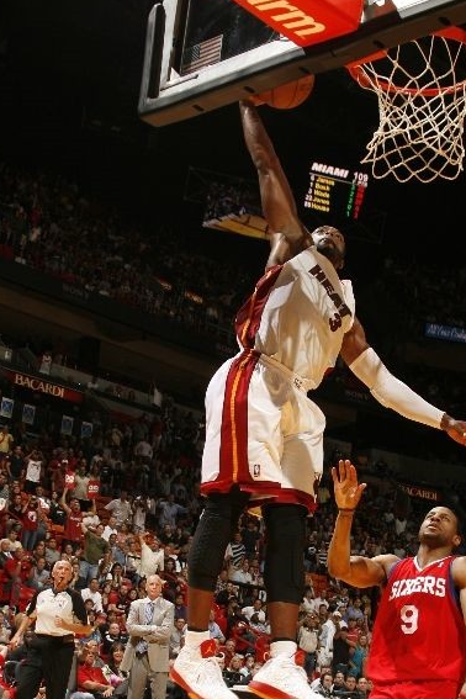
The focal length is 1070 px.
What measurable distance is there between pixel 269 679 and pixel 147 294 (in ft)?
75.1

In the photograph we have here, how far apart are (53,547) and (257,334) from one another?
11870mm

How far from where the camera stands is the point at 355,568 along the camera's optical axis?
16.9 feet

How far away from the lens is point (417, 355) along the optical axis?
109 feet

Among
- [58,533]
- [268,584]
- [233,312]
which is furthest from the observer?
[233,312]

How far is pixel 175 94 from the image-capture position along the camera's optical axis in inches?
180

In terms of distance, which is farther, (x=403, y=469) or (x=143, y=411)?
(x=403, y=469)

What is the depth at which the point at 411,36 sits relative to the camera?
406 centimetres

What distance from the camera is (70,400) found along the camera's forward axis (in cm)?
2318

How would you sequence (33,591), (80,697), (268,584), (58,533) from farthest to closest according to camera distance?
(58,533), (33,591), (80,697), (268,584)

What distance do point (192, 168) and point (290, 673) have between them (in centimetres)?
2341

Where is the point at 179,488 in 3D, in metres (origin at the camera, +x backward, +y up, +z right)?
(-21.89, -2.88, -1.11)

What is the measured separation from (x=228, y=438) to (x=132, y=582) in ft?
39.0

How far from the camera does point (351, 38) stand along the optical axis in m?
4.14

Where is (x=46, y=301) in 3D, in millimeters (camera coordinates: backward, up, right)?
(-25121, 1111, -4358)

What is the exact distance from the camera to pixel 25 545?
1593cm

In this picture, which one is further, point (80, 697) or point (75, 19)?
point (75, 19)

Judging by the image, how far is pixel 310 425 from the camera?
4358 mm

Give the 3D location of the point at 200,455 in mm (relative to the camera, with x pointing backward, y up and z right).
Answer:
(-24969, -2493, -768)

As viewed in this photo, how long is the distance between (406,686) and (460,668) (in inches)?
10.3

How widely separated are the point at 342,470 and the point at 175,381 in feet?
81.8

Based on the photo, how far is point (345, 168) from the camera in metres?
27.6
